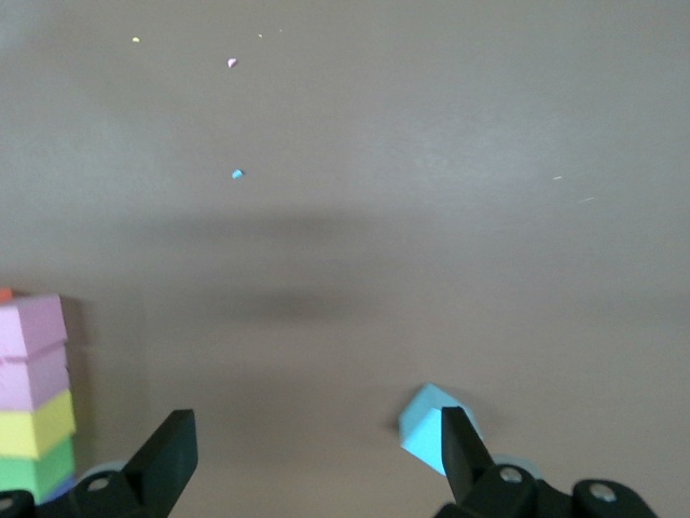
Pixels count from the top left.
Find the distance between the spot at [455, 223] and the camera. (Unit: mm)
=> 459 millimeters
what is distance between the spot at [437, 416] and the spot at [673, 205]
(Unit: mm)
=> 331 millimeters
For this image, determine the depth of the spot at [322, 328]. (Unit: mm)
=> 495 millimeters
How far into the scene is the spot at [673, 205], counting from the camera? (Unit: mm)
=> 433 millimeters
What's the camera's distance to the spot at [392, 83]? (Unit: mm)
=> 441 millimeters
So how far away from us is the spot at [510, 212] in this picture? (Unit: mm)
=> 451 millimeters
What's the distance to the spot at [595, 241] from the camera position? (Unit: mm)
=> 447 millimeters
how far is it the spot at [455, 223] to the spot at [595, 241]
(Unit: mm)
=> 151 millimeters
